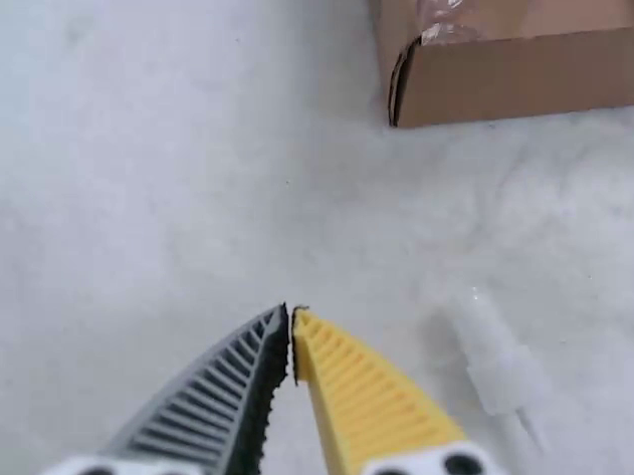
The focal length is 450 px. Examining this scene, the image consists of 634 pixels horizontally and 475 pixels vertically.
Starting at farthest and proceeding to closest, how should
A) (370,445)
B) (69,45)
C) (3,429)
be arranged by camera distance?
(69,45) → (3,429) → (370,445)

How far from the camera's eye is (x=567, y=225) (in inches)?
7.15

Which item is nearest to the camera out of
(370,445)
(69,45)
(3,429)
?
(370,445)

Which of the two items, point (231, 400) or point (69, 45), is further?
point (69, 45)

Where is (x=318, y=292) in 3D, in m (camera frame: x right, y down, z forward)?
(0.000, 0.022, 0.177)

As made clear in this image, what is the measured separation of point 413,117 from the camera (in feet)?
0.618

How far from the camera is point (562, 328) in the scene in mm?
170

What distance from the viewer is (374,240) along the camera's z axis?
183mm

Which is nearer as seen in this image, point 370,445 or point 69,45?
point 370,445

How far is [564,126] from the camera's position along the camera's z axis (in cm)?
19.5

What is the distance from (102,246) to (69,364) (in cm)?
4.7

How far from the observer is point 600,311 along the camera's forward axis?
0.562 ft

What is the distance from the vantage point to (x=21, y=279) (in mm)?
183

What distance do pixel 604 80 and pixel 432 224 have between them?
84 millimetres

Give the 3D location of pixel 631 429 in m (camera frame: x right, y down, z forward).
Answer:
(0.111, 0.068, 0.158)

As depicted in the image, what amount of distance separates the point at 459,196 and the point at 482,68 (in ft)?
0.164

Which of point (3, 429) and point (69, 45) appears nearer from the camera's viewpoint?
point (3, 429)

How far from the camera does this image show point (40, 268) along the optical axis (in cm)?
18.4

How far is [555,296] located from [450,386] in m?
0.053

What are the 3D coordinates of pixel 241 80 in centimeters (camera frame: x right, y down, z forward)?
(-3.4, -7.1, 20.7)

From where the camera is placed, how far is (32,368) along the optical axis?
172 mm

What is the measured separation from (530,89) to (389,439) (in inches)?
5.87

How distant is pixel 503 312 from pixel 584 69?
0.308 ft
